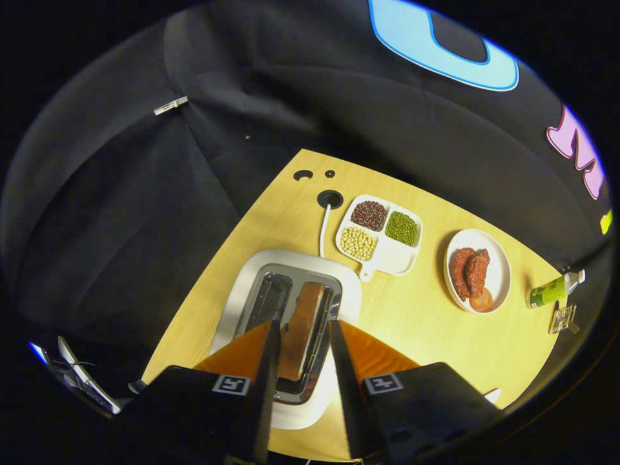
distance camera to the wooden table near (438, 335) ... 29.2 centimeters
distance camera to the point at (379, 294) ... 34.2 centimeters
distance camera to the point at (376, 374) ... 7.0 centimeters
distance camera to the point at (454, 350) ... 27.0 centimeters
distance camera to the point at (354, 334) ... 11.6 centimeters
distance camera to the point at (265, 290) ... 19.1 centimeters
